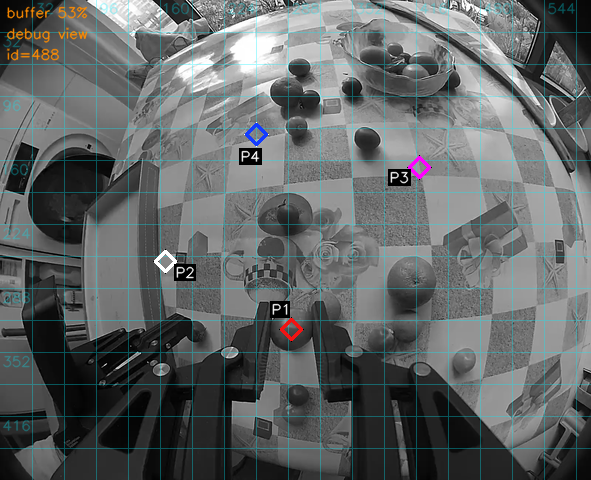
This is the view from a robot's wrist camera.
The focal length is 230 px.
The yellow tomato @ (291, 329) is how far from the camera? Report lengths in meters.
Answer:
0.104 meters.
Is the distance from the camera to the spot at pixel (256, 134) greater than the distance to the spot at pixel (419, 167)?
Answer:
Yes.
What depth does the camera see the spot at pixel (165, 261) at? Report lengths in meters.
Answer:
0.254 meters.
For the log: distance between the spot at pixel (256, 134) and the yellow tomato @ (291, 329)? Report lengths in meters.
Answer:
0.219 meters.
